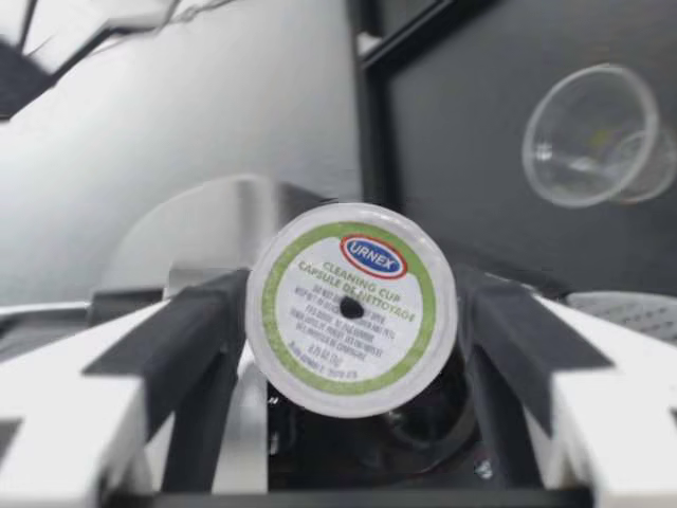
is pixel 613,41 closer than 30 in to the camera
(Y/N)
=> Y
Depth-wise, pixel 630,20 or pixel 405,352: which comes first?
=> pixel 405,352
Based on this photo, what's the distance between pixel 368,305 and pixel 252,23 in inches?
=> about 26.8 in
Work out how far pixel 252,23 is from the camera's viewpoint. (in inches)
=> about 29.2 in
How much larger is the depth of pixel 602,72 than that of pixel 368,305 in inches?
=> about 13.1 in
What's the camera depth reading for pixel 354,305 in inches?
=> about 4.9 in
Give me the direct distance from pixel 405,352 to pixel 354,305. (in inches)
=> about 0.5 in
